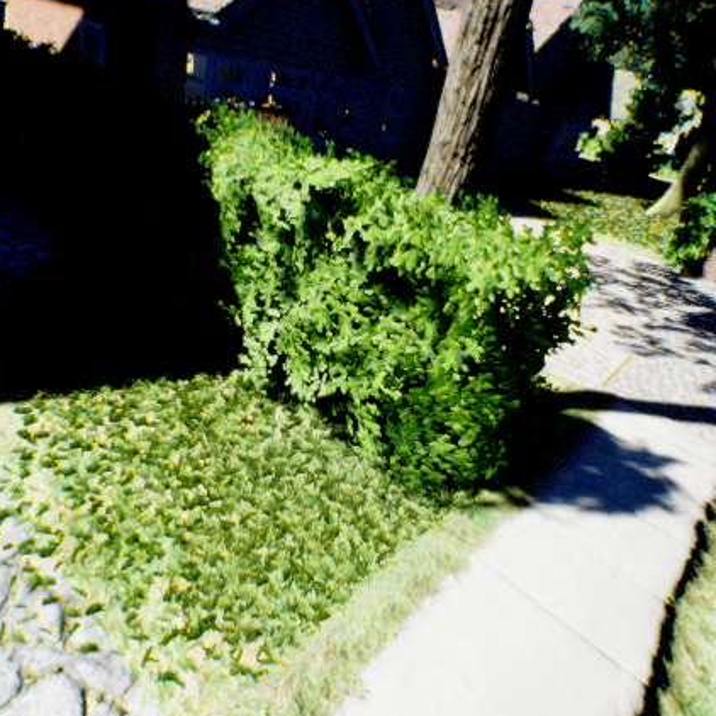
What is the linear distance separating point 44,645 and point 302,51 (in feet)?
40.4

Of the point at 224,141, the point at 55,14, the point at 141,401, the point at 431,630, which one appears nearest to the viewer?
the point at 431,630

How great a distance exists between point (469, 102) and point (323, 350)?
93.4 inches

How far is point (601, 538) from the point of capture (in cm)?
454

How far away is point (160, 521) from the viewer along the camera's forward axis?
11.9 ft

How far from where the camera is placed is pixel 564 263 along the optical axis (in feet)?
13.8

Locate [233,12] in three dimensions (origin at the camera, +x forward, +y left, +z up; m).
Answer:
(9.58, 2.30, 6.34)

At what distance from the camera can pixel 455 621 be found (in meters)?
3.52

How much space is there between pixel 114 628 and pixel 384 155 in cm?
1712

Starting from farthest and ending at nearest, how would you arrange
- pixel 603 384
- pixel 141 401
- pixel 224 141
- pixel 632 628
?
pixel 603 384
pixel 224 141
pixel 141 401
pixel 632 628

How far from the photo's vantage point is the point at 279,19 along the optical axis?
36.1 feet

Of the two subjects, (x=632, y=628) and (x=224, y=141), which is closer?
(x=632, y=628)

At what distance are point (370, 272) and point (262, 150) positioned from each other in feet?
5.22

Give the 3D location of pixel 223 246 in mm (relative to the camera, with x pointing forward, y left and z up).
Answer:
(5128, 1305, 1079)

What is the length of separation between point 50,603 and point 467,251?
3.31 metres

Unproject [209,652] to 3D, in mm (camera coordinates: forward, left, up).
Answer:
(3014, 818, -1602)

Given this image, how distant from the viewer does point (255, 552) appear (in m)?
3.61

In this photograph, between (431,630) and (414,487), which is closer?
(431,630)

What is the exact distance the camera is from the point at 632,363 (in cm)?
821

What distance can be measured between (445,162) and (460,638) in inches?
143

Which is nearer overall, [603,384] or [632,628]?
[632,628]

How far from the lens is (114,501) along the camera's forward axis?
3725mm

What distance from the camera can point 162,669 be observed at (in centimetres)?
293
